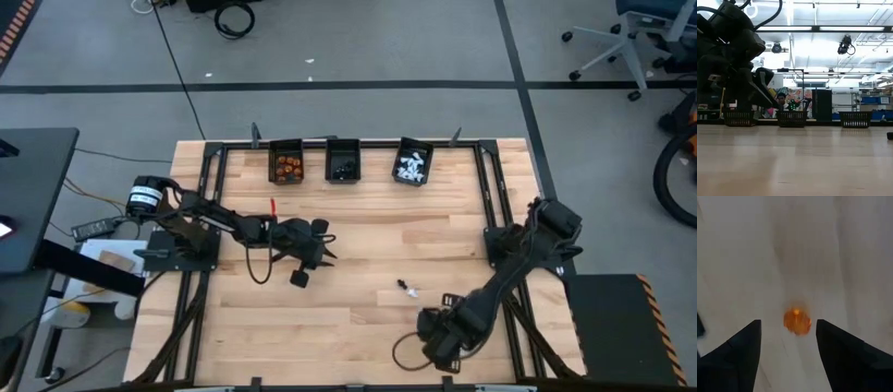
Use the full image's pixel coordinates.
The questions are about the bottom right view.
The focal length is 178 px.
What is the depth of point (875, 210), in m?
0.11
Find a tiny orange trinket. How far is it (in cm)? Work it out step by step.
Location: (796, 320)
Edges: (783, 321), (811, 321)
Size in pixels = 811 - 783 = 28 px
Physical size ~ 2.3 cm
Distance from the camera = focal length * physical size / size in pixels = 178 * 2.3 / 28 = 14.6 cm
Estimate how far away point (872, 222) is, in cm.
11.5
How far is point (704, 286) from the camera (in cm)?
15.2
